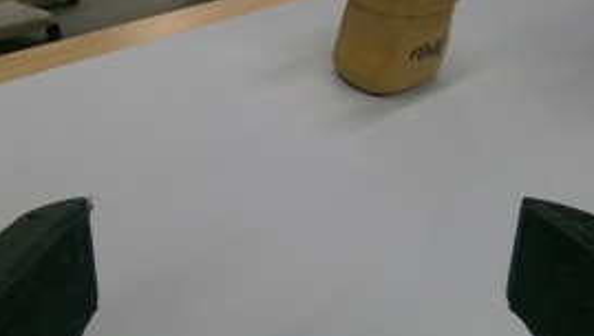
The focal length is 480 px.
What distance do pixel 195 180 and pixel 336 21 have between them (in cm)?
25.6

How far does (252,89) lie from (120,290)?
0.636 ft

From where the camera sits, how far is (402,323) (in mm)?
214

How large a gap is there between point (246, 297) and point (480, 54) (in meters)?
0.313

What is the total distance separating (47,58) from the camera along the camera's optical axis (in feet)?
1.393

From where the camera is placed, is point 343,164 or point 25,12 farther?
point 25,12

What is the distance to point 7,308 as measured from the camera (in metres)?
0.063

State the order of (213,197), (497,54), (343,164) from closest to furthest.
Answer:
(213,197)
(343,164)
(497,54)

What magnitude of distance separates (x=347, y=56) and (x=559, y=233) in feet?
0.961

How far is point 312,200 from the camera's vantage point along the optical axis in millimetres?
273

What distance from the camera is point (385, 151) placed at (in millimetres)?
313

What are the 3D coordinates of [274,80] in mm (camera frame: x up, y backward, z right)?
(68, -376, -18)

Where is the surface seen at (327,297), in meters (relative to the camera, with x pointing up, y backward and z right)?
(-0.060, -0.223, 0.014)

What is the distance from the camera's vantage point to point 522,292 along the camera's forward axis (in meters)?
0.091

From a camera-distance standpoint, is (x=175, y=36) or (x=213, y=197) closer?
(x=213, y=197)

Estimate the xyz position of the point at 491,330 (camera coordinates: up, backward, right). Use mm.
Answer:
(-72, -215, 85)

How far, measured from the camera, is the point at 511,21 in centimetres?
48.3

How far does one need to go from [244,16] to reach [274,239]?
11.50 inches

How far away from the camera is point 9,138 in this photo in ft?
0.991

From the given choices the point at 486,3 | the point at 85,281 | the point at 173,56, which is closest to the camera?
the point at 85,281

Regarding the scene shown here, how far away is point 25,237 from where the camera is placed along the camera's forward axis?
0.076 m

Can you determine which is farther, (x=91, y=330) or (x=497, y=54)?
(x=497, y=54)
